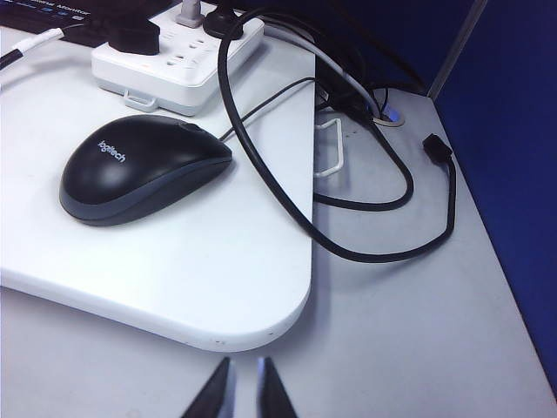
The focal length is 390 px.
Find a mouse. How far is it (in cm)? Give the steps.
Pixel: (140, 168)
Edge pixels: (61, 203), (205, 131)
Apparent size = sqrt((205 - 61)^2 + (203 - 131)^2) = 161 px
True size: about 9.5 cm
Distance from the camera = focal length * true size / apparent size = 390 * 9.5 / 161 = 23.0 cm
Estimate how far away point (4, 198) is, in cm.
22.1
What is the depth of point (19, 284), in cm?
19.6
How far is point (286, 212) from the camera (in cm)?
26.1
